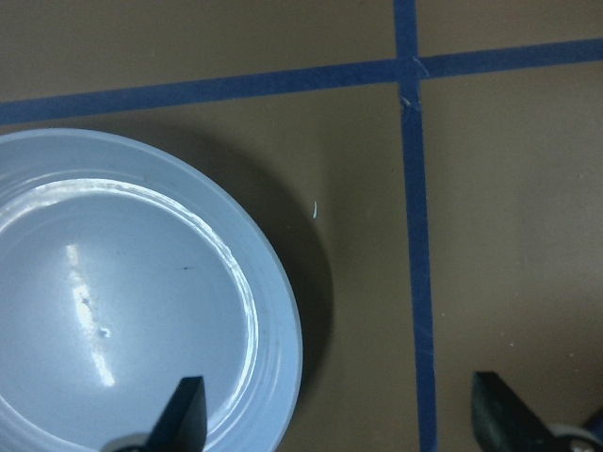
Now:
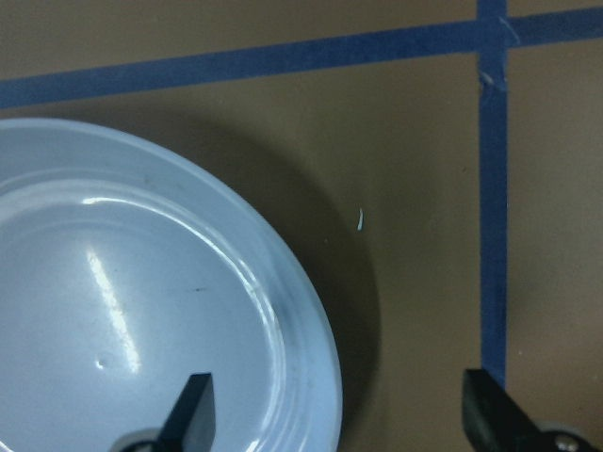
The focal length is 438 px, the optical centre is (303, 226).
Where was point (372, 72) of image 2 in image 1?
[321, 96]
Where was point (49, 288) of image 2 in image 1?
[60, 270]
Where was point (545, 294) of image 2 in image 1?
[459, 266]
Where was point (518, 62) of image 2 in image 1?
[428, 89]
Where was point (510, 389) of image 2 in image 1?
[437, 345]
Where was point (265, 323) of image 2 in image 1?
[241, 295]
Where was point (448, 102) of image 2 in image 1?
[378, 119]
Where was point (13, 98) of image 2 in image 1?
[36, 114]
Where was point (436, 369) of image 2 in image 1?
[378, 330]
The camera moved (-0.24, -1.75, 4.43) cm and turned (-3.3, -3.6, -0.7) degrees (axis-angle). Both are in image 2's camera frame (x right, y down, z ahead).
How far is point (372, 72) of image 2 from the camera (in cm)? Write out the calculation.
Match in image 1: (321, 96)
Lens distortion: small
Corrected for the turn = (321, 96) rotated by (3.3, 3.6, 0.7) degrees = (351, 68)
Parallax in x = 351 - 372 = -21 px
Pixels from centre = 351 - 303 = 48 px
Depth = (focal length * move right - pixels from centre * move ahead) / parallax = (438 * (-0.24) - 48 * 4.43) / (-21) = (-105.12 - 212.64) / (-21) = -317.76 / (-21) = 15.1 cm
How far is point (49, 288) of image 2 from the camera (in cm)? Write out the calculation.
Match in image 1: (60, 270)
Lens distortion: small
Corrected for the turn = (60, 270) rotated by (3.3, 3.6, 0.7) degrees = (95, 241)
Parallax in y = 241 - 288 = -47 px
Pixels from centre = 241 - 226 = 15 px
Depth = (focal length * move down - pixels from centre * move ahead) / parallax = (438 * (-1.75) - 15 * 4.43) / (-47) = (-766.5 - 66.45) / (-47) = -832.95 / (-47) = 17.7 cm
